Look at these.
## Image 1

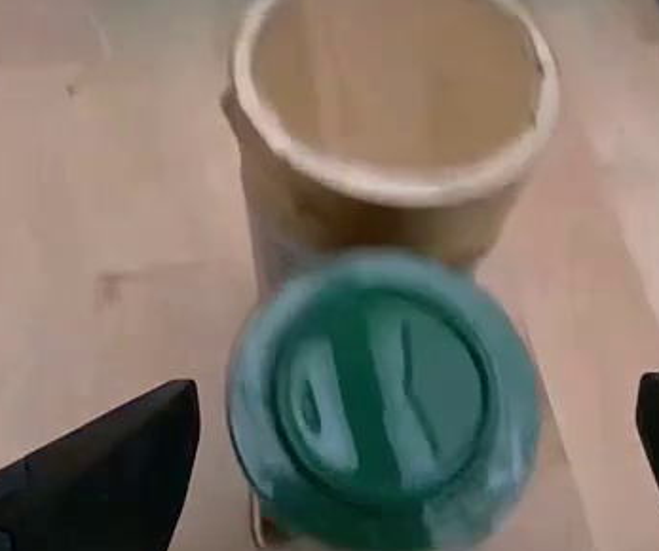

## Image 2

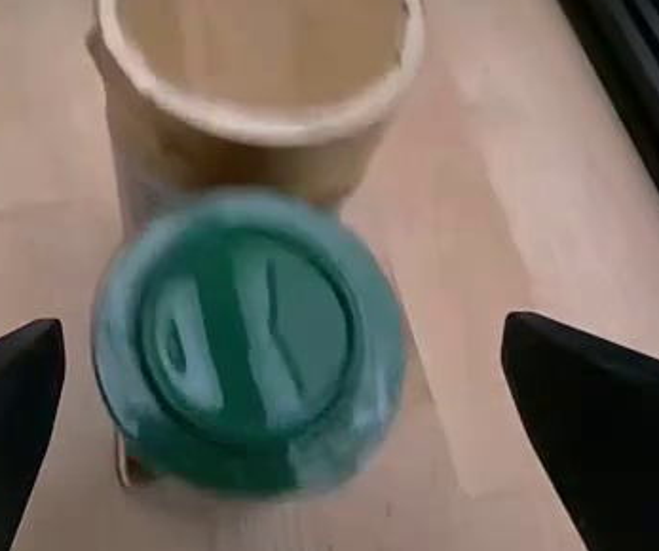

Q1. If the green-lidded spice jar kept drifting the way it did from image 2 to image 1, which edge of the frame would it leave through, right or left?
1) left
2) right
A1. 2

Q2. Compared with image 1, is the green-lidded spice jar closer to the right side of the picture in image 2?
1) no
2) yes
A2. 1

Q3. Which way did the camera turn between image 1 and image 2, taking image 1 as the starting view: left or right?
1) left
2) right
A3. 2

